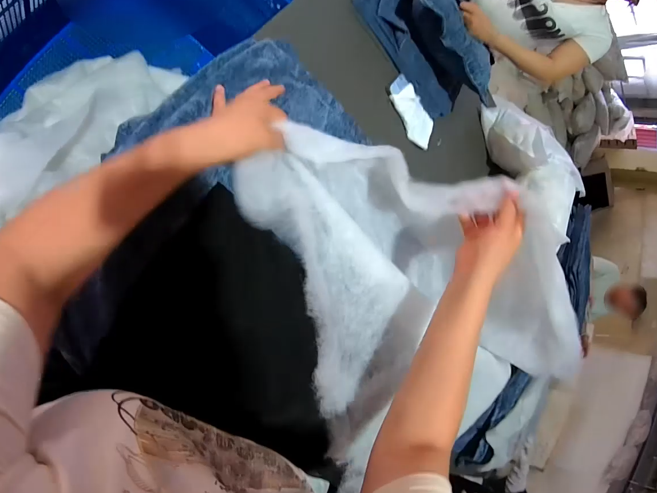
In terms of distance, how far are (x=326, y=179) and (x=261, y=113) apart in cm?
12.4

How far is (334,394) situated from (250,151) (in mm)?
321

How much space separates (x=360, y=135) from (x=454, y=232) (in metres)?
0.21

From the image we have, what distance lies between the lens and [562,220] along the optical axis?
80.1cm

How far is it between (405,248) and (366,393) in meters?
0.23

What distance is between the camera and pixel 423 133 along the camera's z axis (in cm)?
77.2

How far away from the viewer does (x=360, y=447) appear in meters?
0.51

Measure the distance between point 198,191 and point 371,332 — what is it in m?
0.29

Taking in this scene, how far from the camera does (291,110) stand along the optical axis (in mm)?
448

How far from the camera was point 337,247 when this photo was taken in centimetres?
44.5

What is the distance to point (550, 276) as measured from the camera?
448mm

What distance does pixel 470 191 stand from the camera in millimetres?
430

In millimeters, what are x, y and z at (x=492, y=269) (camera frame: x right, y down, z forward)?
(198, 25, 388)

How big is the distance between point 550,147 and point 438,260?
63.0 centimetres

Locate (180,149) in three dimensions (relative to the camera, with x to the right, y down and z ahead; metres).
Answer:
(-0.130, -0.088, 0.285)

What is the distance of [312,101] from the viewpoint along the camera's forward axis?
0.46 metres

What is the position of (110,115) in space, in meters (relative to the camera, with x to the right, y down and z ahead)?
(-0.559, -0.354, 0.744)

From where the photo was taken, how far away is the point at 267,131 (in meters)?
0.35
